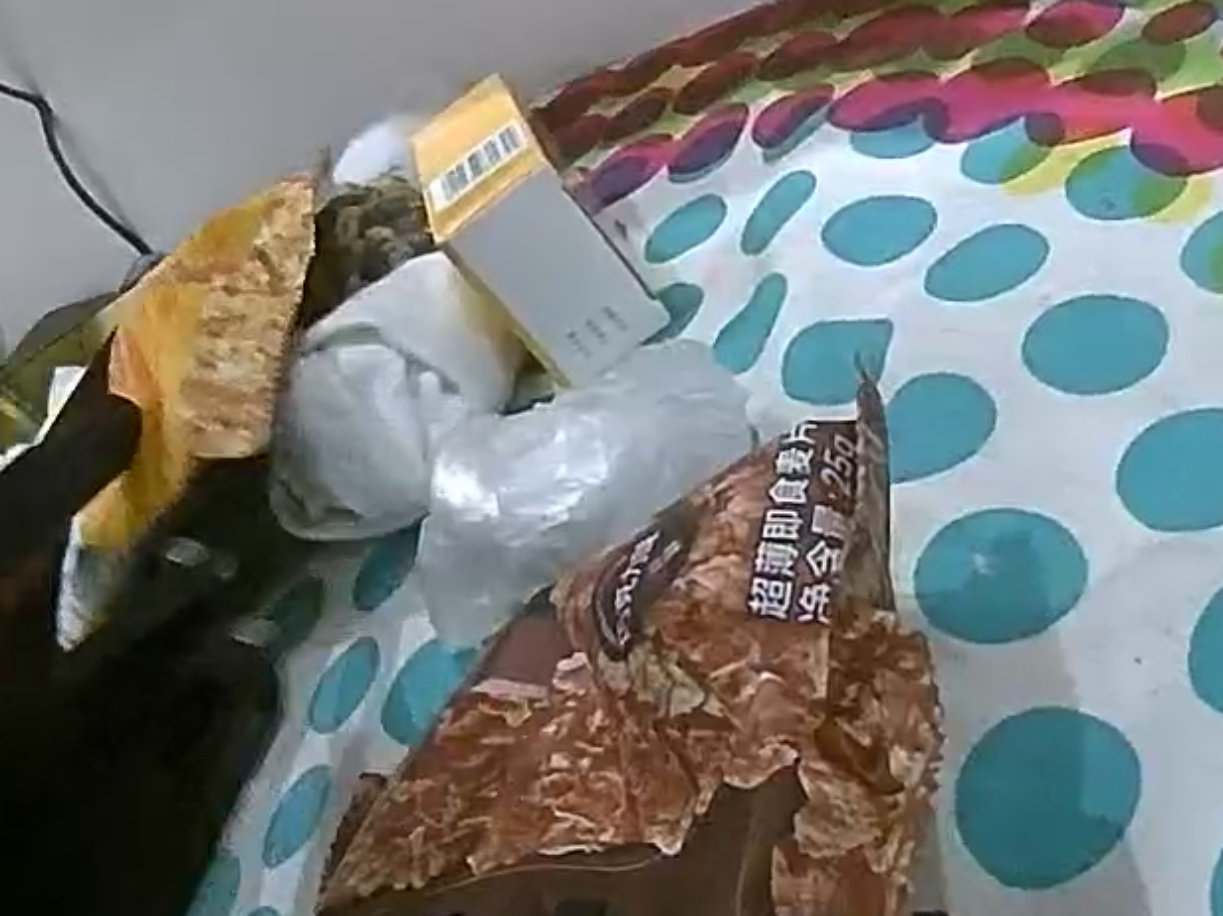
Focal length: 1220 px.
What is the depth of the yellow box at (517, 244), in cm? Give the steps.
Physical span ~ 2.8 cm
Edges: (469, 278), (578, 202)
Apparent span = sqrt((578 - 469)**2 + (278 - 202)**2) = 133 px
Distance = focal length * physical span / apparent span = 1220 * 2.8 / 133 = 25.7 cm
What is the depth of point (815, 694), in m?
0.125
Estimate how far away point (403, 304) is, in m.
0.264
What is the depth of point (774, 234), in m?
0.265
